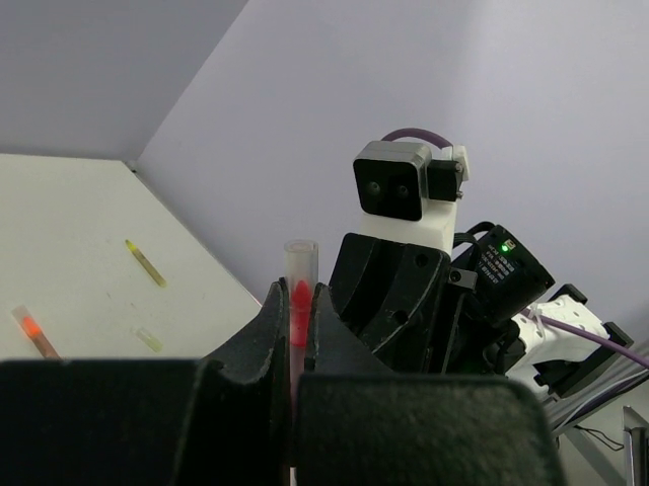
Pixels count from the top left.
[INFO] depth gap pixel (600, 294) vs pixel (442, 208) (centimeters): 49.0
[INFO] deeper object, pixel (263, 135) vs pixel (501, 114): pixel (263, 135)
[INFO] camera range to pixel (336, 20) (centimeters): 76.6
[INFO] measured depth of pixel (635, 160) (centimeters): 68.0
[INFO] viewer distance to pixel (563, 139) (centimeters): 70.2
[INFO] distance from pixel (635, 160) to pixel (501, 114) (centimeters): 23.7
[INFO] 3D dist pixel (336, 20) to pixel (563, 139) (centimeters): 47.8
